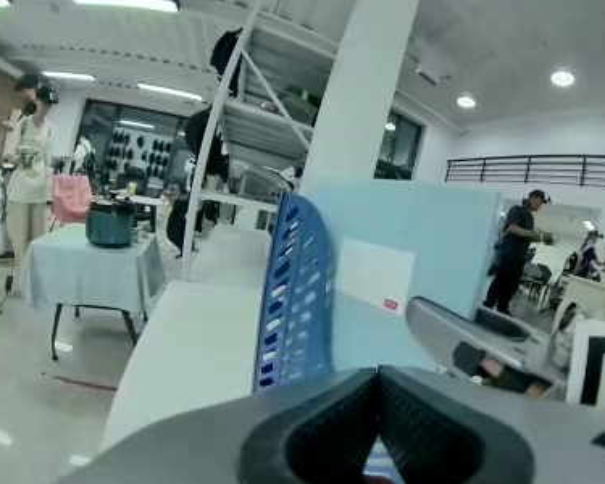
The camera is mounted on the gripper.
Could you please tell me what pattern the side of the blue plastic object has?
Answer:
Rows of cut-out holes
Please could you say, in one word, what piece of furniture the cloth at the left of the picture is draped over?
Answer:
Table
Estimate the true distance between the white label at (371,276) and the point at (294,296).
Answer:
approx. 0.107 m
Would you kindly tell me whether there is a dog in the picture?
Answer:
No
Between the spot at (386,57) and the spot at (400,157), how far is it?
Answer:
approx. 6.534 m
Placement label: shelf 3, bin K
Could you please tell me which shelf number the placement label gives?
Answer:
Shelf 3
